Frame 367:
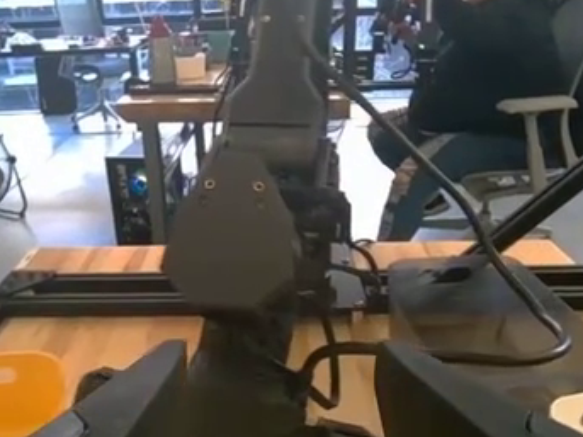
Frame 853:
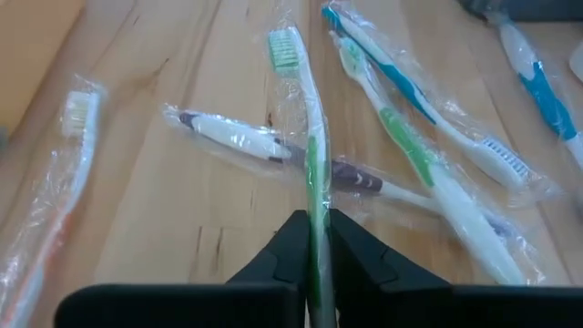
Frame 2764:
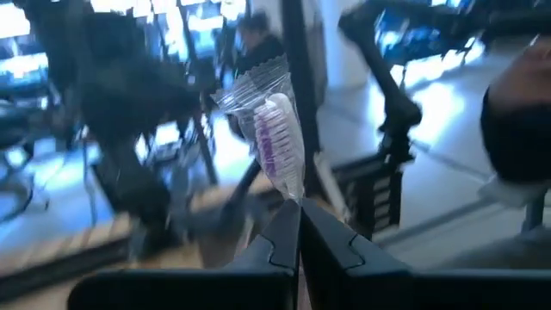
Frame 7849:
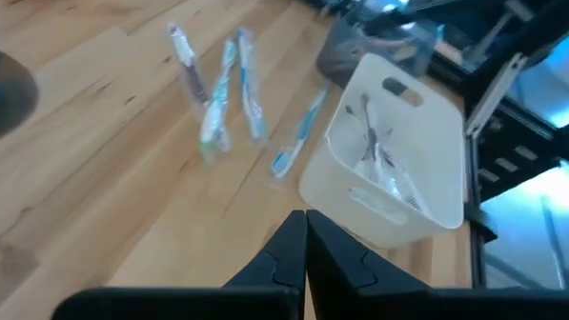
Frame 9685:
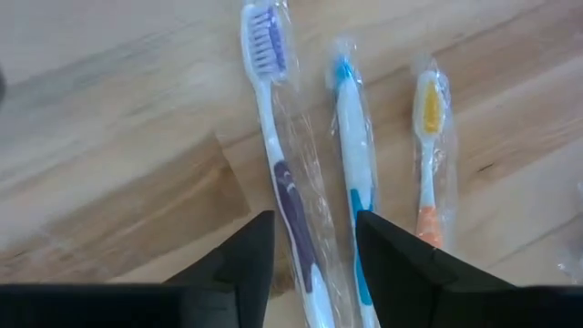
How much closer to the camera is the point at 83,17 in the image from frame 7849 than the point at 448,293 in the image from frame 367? 0.26 m
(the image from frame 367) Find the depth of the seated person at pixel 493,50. 1.84 m
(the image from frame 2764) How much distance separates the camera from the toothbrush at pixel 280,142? 0.11 m
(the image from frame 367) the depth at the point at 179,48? 2.03 m
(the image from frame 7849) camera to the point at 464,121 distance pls 0.55 m
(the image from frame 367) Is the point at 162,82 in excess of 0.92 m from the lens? yes
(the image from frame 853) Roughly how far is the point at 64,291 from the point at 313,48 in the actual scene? 0.20 m
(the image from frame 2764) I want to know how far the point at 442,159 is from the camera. 2.26 m
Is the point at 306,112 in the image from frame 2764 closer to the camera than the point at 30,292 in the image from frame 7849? no
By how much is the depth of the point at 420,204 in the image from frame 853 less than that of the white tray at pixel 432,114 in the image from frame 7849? 0.24 m
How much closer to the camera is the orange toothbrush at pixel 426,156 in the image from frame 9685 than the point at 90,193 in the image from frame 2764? 2.63 m
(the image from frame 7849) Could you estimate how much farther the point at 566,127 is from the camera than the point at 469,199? 0.19 m
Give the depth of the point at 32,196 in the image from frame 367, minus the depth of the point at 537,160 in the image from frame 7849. 2.79 m
